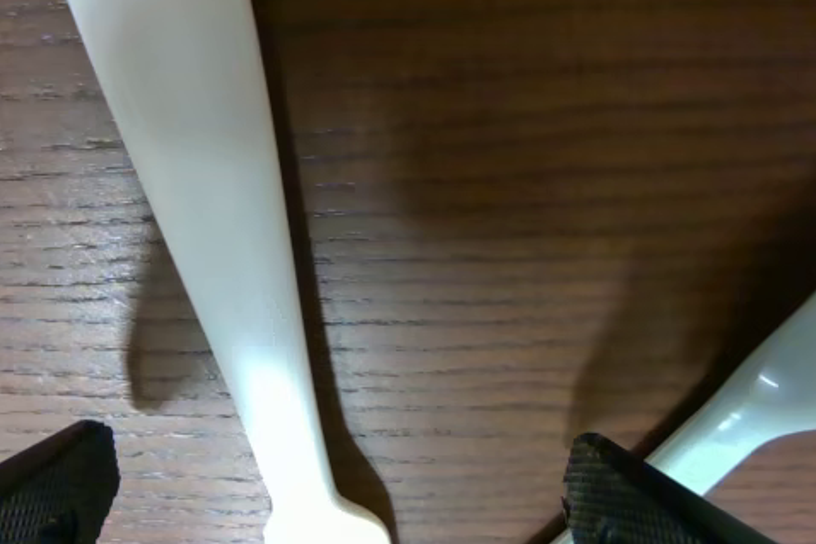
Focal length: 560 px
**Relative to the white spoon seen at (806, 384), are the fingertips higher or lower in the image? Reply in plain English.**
In the image, the fingertips appear lower than the white spoon seen at (806, 384).

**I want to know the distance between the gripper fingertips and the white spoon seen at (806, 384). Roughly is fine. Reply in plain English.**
Around 0.08 m, I'd say.

